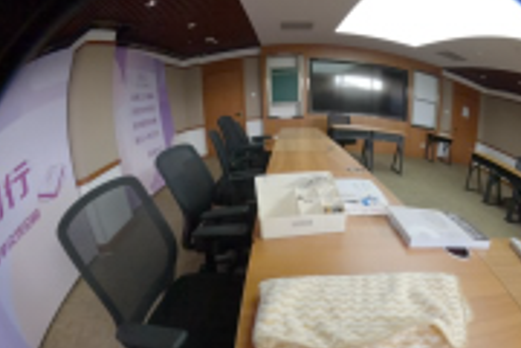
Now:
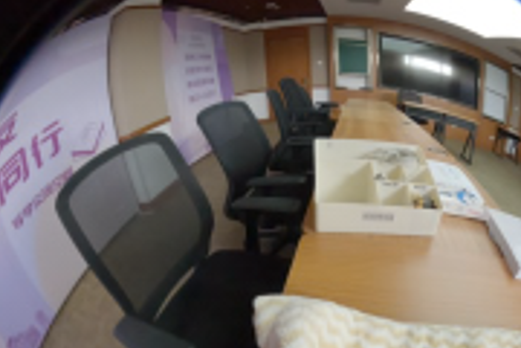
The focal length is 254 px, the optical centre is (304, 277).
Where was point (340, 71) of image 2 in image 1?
[272, 101]
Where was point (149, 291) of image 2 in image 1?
[134, 308]
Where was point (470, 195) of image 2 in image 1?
[373, 199]
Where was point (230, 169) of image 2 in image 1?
[185, 206]
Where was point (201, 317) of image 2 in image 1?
[178, 326]
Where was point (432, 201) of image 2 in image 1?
[339, 208]
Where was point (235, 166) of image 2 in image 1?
[189, 203]
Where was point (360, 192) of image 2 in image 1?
[289, 209]
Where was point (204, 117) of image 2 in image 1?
[160, 159]
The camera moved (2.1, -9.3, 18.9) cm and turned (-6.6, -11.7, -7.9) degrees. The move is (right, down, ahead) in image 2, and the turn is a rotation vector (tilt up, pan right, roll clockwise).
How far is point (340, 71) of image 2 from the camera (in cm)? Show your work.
In image 1: (272, 101)
Lens distortion: too large to triangulate
Depth ≈ 371.9 cm
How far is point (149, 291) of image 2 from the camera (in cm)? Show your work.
In image 1: (134, 308)
Lens distortion: too large to triangulate
Depth ≈ 61.8 cm
